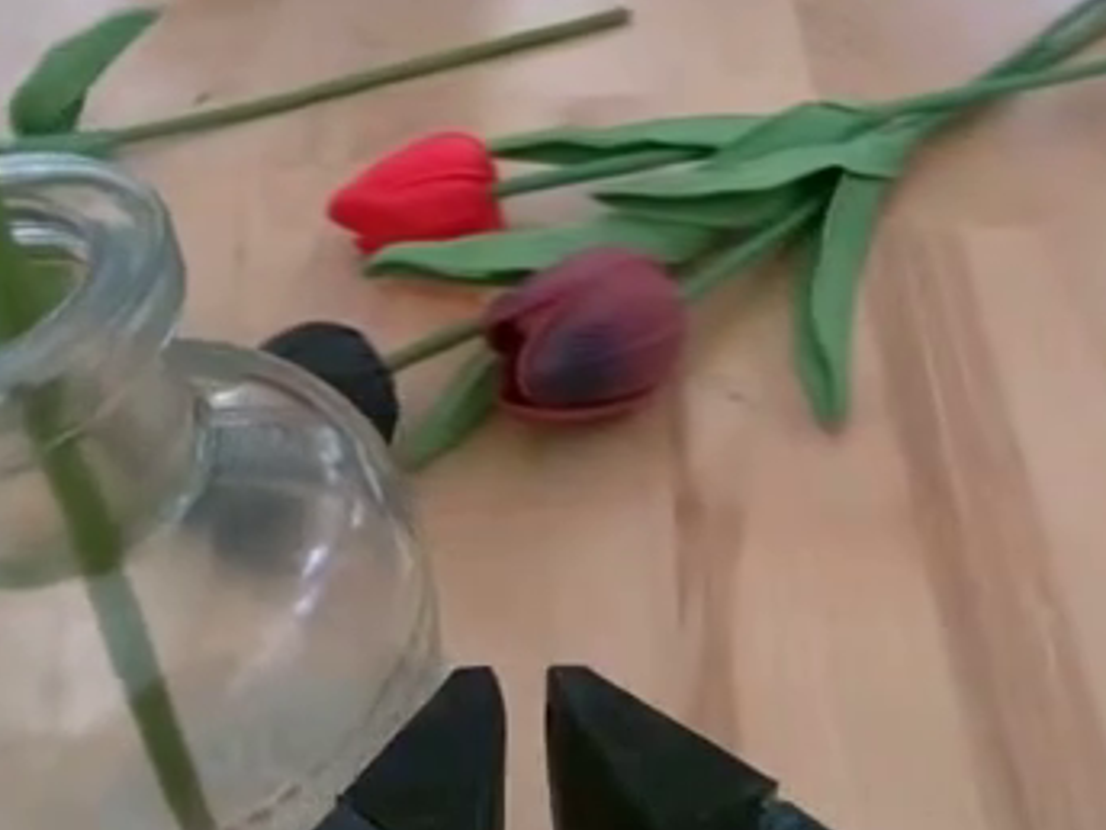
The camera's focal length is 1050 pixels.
Q1. I need the width of the maroon tulip at (589, 326).
A1. 4 centimetres.

Q2. Which is closer to the camera if you compare the green stem at (81, 500) and the maroon tulip at (589, 326)?
A2. The green stem.

Q3. how far away is the maroon tulip at (589, 326) from the green stem at (81, 500)
A3. 15 centimetres.

Q4. How far off is the leaf at (496, 258) from whoever took this picture?
A4. 24 centimetres.

